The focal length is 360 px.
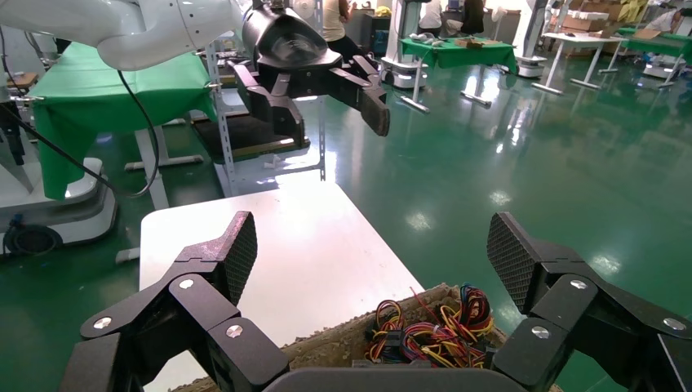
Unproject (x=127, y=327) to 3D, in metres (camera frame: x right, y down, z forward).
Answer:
(-0.052, 0.030, 0.084)

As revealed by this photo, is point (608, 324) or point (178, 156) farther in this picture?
point (178, 156)

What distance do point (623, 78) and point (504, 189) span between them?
353.9 centimetres

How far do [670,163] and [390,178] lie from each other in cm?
210.1

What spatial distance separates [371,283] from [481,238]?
1.24 meters

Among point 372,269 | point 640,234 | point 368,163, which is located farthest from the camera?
point 368,163

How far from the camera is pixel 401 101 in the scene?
353.5cm

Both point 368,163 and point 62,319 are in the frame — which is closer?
point 62,319

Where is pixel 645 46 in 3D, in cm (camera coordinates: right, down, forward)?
(361.3, -186.7, 428.5)

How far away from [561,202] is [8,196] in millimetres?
2823

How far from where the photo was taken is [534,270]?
0.11 metres

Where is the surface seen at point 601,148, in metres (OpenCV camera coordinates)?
(1.978, -0.403, 2.754)

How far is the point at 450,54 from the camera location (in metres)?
3.03

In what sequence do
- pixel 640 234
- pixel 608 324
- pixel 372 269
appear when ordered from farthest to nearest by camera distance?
pixel 640 234, pixel 372 269, pixel 608 324

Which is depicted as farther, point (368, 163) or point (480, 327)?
point (368, 163)

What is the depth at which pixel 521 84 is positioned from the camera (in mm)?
4083

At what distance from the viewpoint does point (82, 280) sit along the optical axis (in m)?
1.49

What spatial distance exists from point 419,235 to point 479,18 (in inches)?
156.25

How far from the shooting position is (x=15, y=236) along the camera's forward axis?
152.3cm

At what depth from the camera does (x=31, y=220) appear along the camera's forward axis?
5.118 feet

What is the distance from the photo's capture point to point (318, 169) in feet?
5.86

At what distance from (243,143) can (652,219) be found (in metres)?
2.27

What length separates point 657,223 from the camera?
1.98 m
